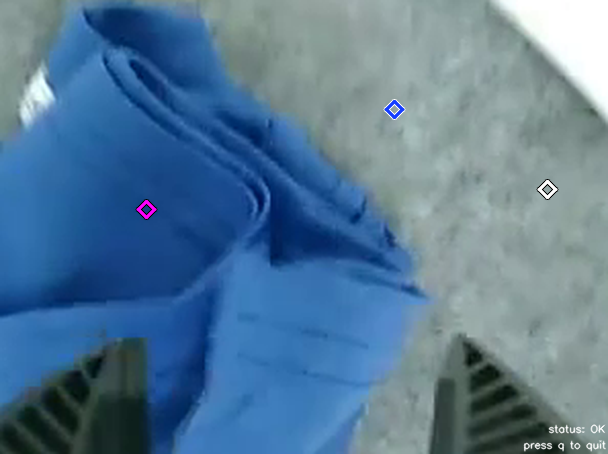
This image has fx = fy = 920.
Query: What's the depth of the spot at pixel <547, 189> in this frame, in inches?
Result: 9.1 inches
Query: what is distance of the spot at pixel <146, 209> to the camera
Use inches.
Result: 7.4 inches
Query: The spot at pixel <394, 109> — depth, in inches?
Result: 9.1 inches
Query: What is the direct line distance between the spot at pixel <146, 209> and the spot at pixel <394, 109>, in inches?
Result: 2.9 inches
